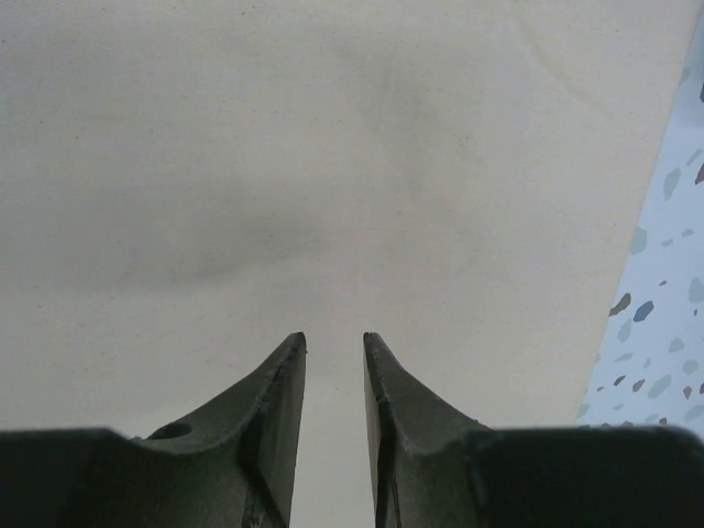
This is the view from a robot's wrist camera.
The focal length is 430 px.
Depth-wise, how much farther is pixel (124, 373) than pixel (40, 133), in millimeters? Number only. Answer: 42
